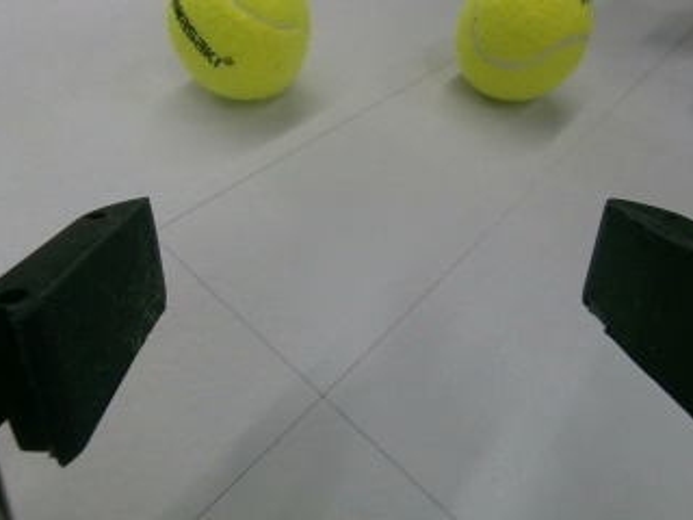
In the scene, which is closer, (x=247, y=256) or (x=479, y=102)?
(x=247, y=256)

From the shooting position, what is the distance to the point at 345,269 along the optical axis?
0.17 meters

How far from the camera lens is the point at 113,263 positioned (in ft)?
0.26

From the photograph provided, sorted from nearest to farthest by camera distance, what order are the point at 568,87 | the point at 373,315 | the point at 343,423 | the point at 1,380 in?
the point at 1,380, the point at 343,423, the point at 373,315, the point at 568,87

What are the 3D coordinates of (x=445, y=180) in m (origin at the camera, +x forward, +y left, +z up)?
(0.208, -0.044, 0.035)

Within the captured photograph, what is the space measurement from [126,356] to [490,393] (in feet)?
0.35

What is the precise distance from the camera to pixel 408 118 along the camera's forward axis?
9.37 inches

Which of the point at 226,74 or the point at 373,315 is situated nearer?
the point at 373,315

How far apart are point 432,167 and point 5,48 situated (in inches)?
9.39

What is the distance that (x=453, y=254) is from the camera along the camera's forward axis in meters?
0.18

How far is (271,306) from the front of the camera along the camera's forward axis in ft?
0.51

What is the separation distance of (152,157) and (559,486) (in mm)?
194

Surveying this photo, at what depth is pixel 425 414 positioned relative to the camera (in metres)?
0.14

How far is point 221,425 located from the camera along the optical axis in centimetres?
12.9

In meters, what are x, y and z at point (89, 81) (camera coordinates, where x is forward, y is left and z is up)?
(0.237, 0.132, 0.092)

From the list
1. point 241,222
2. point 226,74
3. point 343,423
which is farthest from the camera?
point 226,74

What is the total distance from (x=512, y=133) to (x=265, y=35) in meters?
0.13

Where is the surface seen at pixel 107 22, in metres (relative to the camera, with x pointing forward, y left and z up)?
(0.277, 0.143, 0.142)

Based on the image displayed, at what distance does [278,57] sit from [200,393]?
0.484ft

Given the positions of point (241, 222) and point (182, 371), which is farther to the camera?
point (241, 222)

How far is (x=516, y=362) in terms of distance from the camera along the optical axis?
0.15m

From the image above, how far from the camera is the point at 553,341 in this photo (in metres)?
0.16

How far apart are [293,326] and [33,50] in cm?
22.8
